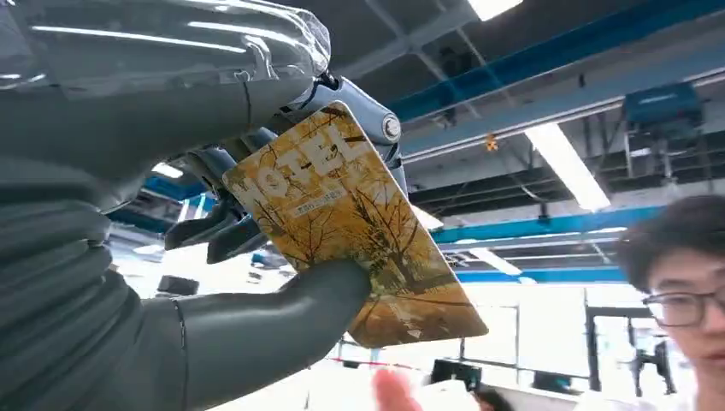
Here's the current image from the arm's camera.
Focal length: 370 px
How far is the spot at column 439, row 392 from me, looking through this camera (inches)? 77.3 inches
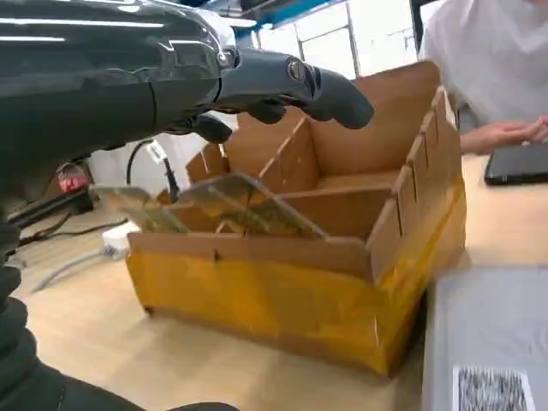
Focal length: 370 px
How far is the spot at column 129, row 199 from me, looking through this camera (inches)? 8.6 inches
